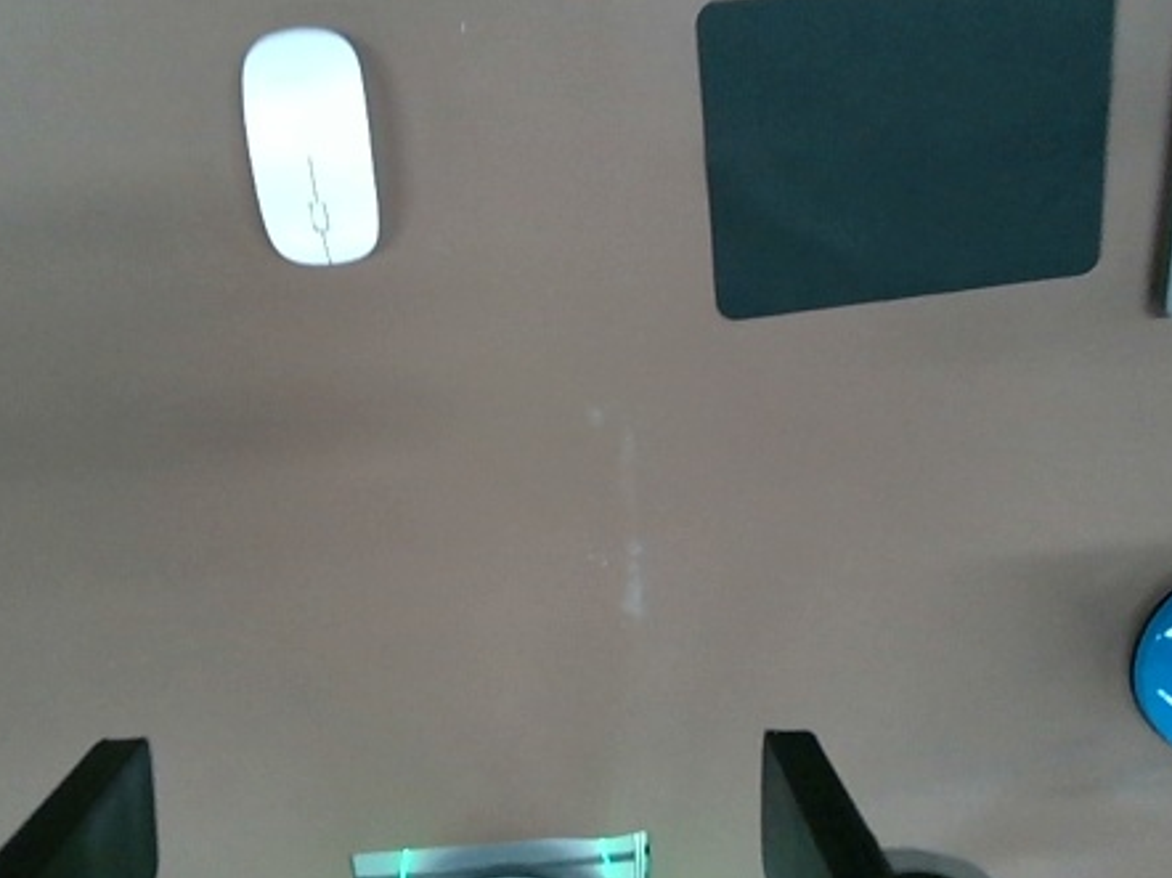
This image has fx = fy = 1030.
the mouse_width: 58 mm.
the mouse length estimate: 115 mm.
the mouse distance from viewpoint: 488 mm.
